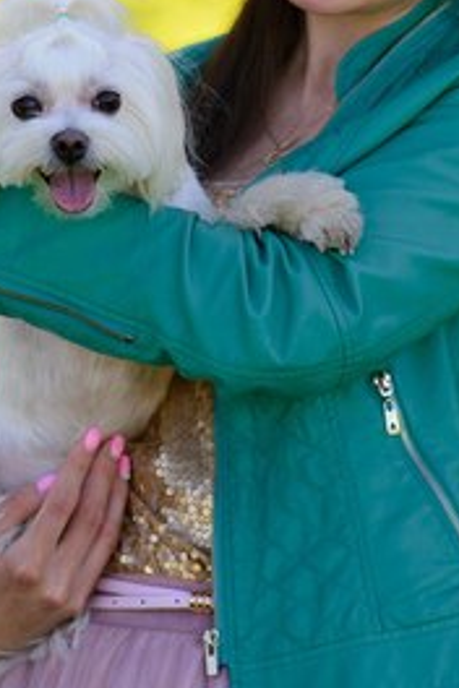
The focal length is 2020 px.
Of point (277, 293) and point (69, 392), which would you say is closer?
point (277, 293)

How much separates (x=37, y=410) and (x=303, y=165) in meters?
0.49

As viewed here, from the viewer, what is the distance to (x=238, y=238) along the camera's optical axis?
2.22 m

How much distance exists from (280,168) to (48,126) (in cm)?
34

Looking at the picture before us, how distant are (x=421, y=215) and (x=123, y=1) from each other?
21.1 inches

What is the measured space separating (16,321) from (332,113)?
50 centimetres

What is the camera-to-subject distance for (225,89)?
9.15 feet

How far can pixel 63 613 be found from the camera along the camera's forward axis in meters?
2.49

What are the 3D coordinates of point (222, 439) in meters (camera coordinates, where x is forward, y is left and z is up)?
(2.37, 0.01, -0.11)

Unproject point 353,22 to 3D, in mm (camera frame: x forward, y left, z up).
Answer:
(2594, -160, 418)

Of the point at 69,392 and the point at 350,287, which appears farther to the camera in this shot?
the point at 69,392

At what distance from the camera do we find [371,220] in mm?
2251

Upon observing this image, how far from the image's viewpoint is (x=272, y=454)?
2.34 m

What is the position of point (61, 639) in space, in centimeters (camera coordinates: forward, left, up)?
(254, 21, -36)

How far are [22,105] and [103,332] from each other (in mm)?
303

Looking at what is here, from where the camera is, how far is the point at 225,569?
2349 mm

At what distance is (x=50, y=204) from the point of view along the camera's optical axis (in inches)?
90.6

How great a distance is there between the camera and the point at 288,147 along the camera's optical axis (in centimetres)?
266

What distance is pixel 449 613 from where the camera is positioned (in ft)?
7.50

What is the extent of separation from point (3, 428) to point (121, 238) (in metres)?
0.55
